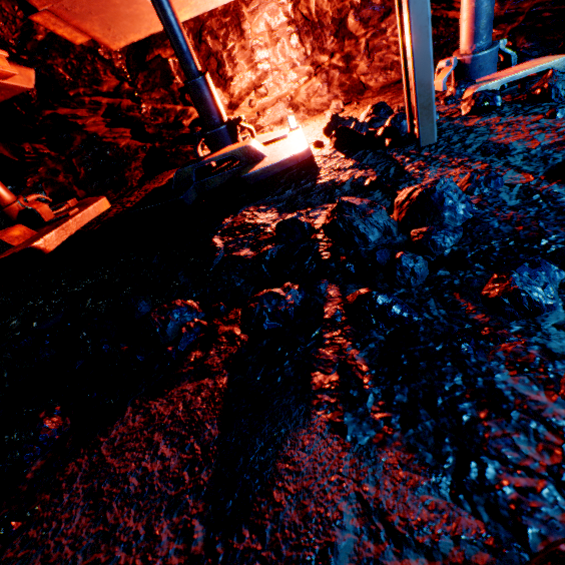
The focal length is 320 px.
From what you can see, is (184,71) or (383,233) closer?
(383,233)

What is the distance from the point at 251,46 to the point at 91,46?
2240 millimetres

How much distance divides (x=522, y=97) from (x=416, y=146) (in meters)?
0.91

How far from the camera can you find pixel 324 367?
1.04 meters

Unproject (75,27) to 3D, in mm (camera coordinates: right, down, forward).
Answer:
(-1802, -2226, 2725)

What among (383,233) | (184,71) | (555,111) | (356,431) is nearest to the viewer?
(356,431)

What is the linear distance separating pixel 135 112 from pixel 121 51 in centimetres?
84

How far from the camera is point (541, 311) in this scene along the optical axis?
0.92 m

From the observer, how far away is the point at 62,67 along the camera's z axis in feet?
14.8

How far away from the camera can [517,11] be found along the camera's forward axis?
4.31 meters

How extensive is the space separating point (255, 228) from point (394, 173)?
92 cm

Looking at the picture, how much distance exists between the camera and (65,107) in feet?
16.4

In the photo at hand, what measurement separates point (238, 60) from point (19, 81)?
2754 mm

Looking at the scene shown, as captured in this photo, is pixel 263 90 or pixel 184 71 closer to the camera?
pixel 184 71

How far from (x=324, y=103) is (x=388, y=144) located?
333 centimetres

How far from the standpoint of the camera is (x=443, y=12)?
4.52 meters

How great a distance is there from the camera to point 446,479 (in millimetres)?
693

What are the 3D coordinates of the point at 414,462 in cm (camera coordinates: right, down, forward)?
(30, 40, 74)

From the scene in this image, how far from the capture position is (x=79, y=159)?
224 inches

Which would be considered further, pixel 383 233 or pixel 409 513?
pixel 383 233

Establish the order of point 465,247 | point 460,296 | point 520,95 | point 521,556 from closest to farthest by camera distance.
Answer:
1. point 521,556
2. point 460,296
3. point 465,247
4. point 520,95

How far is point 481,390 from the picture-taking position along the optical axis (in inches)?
32.1

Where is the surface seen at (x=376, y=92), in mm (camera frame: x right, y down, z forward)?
(1419, -2881, 4727)
